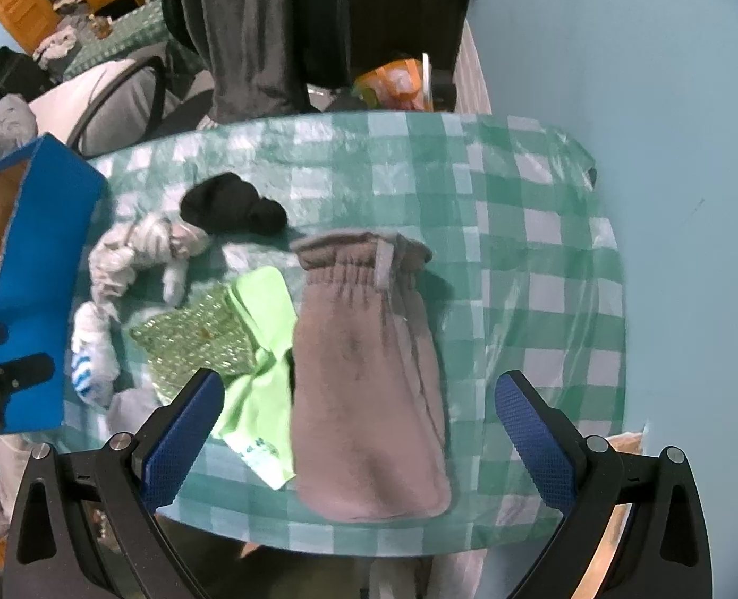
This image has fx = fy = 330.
shallower of the mitten @ column 368, row 390 and the spot at column 222, row 306: the mitten @ column 368, row 390
camera depth of the spot at column 409, row 548: 21 cm
larger camera distance the spot at column 323, row 120 or the spot at column 387, row 51: the spot at column 387, row 51
range to the spot at column 107, row 335: 23 cm
estimated 3D distance, the mitten @ column 368, row 390 to the spot at column 323, row 120: 25 cm
